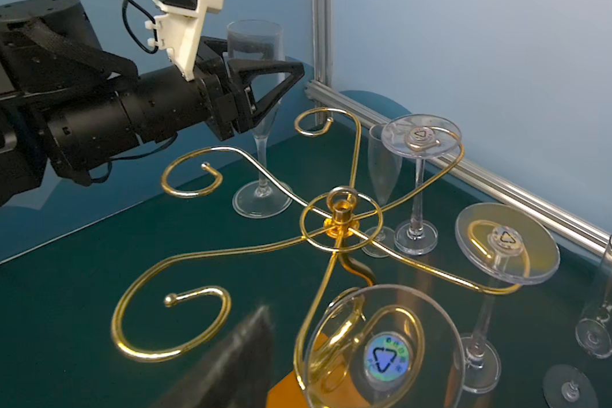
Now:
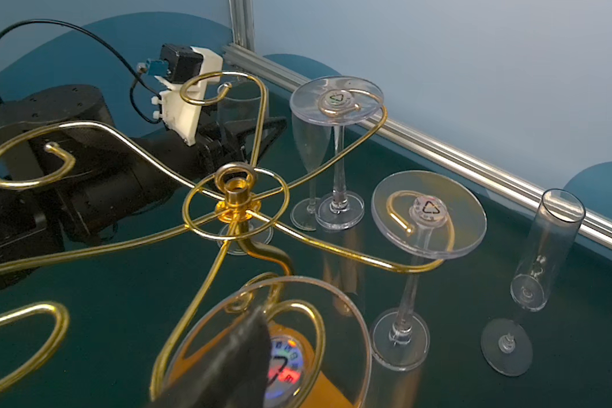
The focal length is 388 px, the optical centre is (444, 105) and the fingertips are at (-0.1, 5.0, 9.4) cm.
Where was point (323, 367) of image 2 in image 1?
[422, 364]
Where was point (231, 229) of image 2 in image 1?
[337, 243]
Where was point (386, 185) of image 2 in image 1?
[467, 214]
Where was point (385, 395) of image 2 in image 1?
out of view
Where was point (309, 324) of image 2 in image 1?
[410, 326]
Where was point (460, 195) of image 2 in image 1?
[534, 228]
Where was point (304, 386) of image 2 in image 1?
[411, 377]
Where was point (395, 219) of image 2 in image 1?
[475, 245]
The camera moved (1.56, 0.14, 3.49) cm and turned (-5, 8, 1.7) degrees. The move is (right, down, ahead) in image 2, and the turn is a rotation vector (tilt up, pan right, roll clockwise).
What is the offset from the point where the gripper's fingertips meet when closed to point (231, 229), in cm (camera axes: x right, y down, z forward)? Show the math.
Same point in image 1: (337, 243)
Lens distortion: small
With the camera's turn undone = (337, 243) rotated by (5, -8, -1.7) degrees = (284, 216)
Shift in x = 284 − 231 = 53 px
Pixels from centre = 284 − 444 = -160 px
Depth = (focal length × move right − pixels from centre × move ahead) / shift = (388 × 1.56 − (-160) × 3.49) / 53 = (605.28 − (-558.4)) / 53 = 1163.68 / 53 = 22.0 cm
Right of the camera ≈ -12.1 cm
Down from the camera ≈ 6.6 cm
Offset = (right, down, depth) − fingertips = (-12.1, 6.6, 22.0) − (-0.1, 5.0, 9.4) = (-12.0, 1.6, 12.6) cm
Between the fingers? no
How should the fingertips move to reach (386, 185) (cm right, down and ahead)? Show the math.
Same point in image 1: (467, 214)
Lens distortion: small
With the camera's turn undone = (467, 214) rotated by (5, -8, -1.7) degrees = (415, 178)
Shift in x = 415 − 386 = 29 px
Pixels from centre = 415 − 444 = -29 px
Depth = (focal length × move right − pixels from centre × move ahead) / shift = (388 × 1.56 − (-29) × 3.49) / 29 = (605.28 − (-101.21)) / 29 = 706.49 / 29 = 24.4 cm
Right of the camera ≈ -3.6 cm
Down from the camera ≈ 4.7 cm
Offset = (right, down, depth) − fingertips = (-3.6, 4.7, 24.4) − (-0.1, 5.0, 9.4) = (-3.5, -0.3, 15.0) cm
Between the fingers? no
